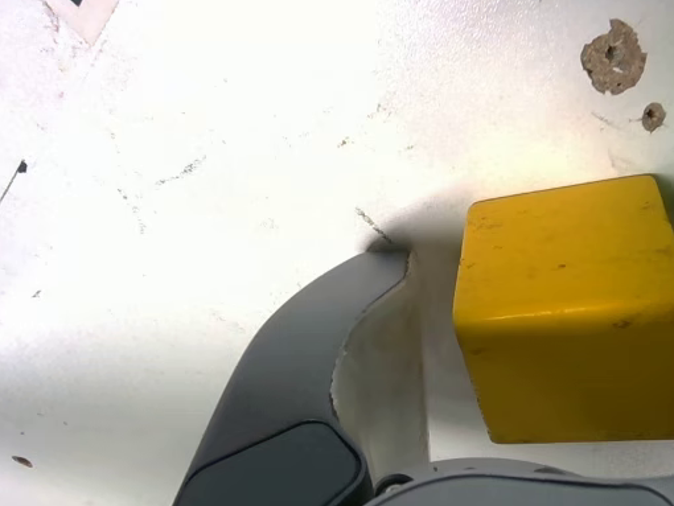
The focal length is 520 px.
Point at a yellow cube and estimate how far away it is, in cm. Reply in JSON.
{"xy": [574, 303], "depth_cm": 8.8}
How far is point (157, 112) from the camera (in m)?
0.118
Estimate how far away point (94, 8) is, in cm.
10.5
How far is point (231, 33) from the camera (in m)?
0.104
